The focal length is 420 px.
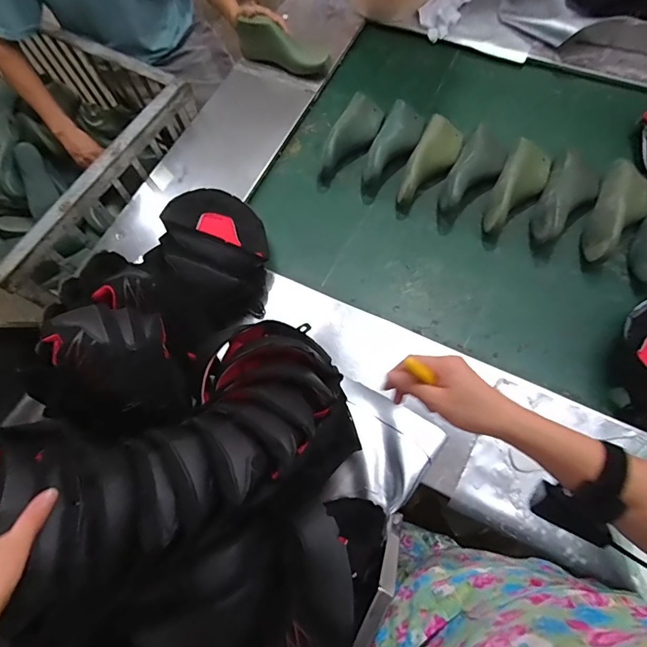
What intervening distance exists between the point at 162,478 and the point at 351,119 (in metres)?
0.821

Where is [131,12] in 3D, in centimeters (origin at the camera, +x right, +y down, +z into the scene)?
(-48.5, -78.3, 103.2)

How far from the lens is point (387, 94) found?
105.7 cm

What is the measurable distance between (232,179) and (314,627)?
2.780 ft

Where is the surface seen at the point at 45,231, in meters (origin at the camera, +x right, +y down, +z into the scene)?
(-0.558, -0.186, 0.826)

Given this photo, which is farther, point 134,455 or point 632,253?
point 632,253

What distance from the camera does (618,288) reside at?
32.68 inches

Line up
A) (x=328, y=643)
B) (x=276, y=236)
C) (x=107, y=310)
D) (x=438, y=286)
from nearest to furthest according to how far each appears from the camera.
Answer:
(x=328, y=643) < (x=107, y=310) < (x=438, y=286) < (x=276, y=236)

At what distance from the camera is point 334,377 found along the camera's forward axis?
64.8 cm

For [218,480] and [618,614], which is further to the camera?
[218,480]

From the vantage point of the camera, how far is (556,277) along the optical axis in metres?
0.845

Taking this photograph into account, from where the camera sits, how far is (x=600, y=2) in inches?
38.70

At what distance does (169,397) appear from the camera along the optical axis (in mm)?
547

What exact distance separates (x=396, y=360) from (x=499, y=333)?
32.6 centimetres

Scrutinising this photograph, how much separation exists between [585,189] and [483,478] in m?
0.611

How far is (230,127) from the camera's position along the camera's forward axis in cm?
102.3

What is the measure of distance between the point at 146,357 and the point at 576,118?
1.090 meters

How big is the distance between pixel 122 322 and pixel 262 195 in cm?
51.1

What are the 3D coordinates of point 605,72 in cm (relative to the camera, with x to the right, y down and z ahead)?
(65.3, -58.3, 96.7)

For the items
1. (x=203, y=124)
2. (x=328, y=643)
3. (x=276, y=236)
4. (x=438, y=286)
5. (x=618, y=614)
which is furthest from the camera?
(x=203, y=124)

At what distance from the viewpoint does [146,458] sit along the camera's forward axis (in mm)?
453

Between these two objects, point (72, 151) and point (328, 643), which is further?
point (72, 151)

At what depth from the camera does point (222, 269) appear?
2.447 ft
